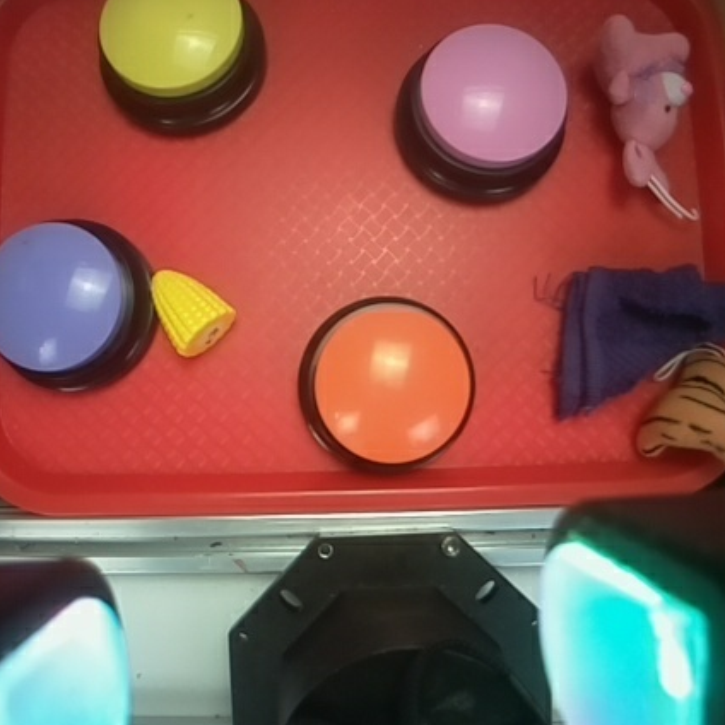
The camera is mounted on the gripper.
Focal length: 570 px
Is the orange button less than 40 millimetres wide from edge to edge? (yes/no)
Answer:
no
To move the red tray @ (282, 229) onto the spot where the orange button @ (389, 383) is, which way and how far in camera left/right, up/down and forward/back? In mm, please.
Answer:
right by 52 millimetres, down by 80 millimetres, back by 38 millimetres
